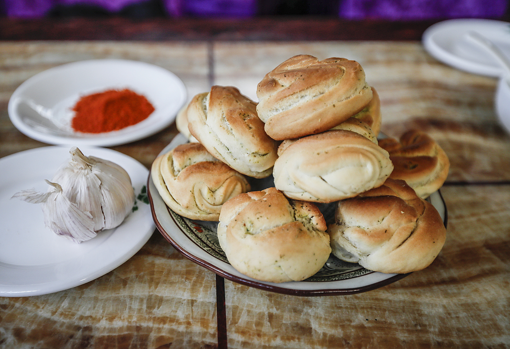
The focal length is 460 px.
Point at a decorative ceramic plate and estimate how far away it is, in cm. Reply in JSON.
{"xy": [217, 262], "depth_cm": 26.3}
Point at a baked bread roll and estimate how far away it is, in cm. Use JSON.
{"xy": [331, 166], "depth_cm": 24.8}
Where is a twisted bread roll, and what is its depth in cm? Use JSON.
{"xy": [387, 229], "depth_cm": 26.0}
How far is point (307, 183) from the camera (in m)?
0.254
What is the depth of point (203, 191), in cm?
29.6
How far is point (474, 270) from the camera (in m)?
0.311
